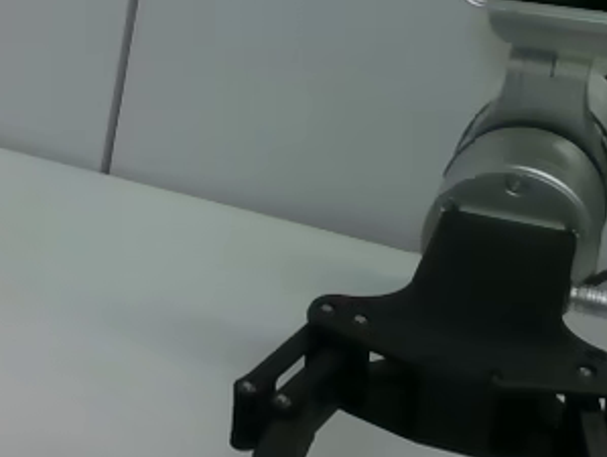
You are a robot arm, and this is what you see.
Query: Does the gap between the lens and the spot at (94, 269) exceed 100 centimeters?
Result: no
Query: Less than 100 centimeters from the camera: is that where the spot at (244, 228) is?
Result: yes
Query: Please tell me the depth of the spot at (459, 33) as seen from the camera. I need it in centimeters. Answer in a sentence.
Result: The camera is separated from the spot at (459, 33) by 83.5 centimeters.
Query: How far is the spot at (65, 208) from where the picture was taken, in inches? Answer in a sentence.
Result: Looking through the camera, the spot at (65, 208) is about 31.6 inches away.
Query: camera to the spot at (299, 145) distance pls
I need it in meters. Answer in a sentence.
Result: From the lens, the spot at (299, 145) is about 0.871 meters away.
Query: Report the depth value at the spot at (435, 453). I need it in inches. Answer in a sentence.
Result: The camera sees the spot at (435, 453) at a depth of 23.2 inches.
